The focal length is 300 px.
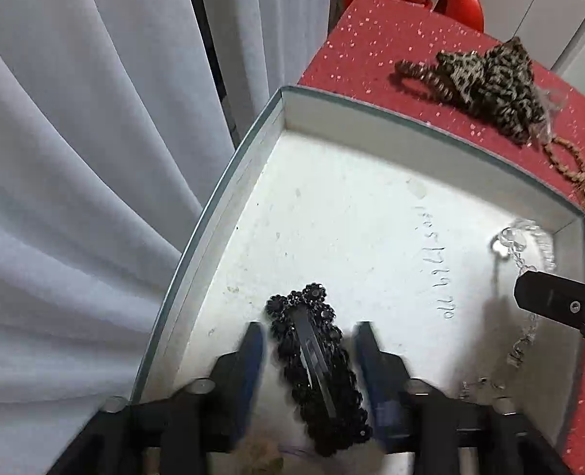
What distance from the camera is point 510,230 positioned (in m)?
0.153

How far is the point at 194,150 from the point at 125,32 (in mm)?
216

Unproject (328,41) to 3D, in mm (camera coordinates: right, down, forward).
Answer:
(29, -177, 228)

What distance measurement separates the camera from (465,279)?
143mm

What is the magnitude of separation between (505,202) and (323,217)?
0.118m

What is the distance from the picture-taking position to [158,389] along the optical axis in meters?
0.116

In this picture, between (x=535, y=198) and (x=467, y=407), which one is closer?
(x=467, y=407)

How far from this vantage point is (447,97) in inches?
7.42

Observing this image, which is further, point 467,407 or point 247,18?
point 247,18

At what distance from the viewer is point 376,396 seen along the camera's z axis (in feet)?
0.241

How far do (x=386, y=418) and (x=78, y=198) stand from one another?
0.265m

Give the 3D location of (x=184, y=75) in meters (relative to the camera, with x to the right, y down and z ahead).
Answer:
(-0.128, -0.191, 0.301)

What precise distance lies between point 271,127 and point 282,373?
128 millimetres

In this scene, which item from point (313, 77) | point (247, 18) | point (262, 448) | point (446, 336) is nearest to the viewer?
point (262, 448)

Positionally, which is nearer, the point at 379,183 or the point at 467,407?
the point at 467,407

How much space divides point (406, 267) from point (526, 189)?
94 millimetres

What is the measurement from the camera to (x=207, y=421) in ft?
0.216

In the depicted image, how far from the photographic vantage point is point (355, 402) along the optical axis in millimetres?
117

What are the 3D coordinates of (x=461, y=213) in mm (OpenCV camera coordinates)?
(99, -16, 157)

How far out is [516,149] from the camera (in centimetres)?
18.2

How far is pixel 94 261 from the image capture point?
0.936 feet

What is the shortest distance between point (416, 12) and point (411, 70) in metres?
0.171

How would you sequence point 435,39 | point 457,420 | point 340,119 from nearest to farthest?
point 457,420 → point 340,119 → point 435,39
